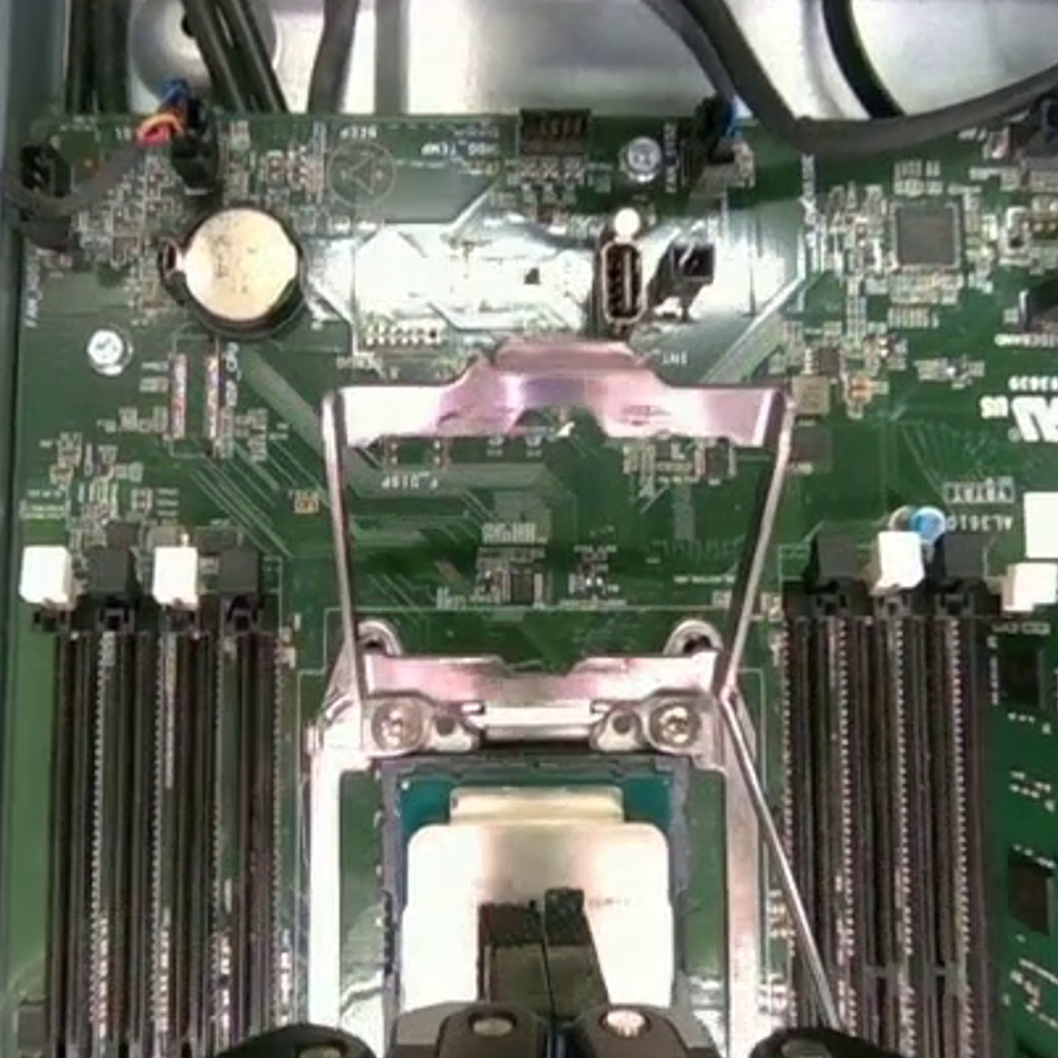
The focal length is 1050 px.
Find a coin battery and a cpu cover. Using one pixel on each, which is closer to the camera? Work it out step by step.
Coin battery: pixel (238, 272), depth ≈ 18.0 cm
Cpu cover: pixel (561, 396), depth ≈ 12.9 cm
Compare the depths: 12.9 < 18.0
Closer to the camera: cpu cover
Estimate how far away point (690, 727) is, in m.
0.176
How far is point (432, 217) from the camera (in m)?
0.187
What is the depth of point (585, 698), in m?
0.176
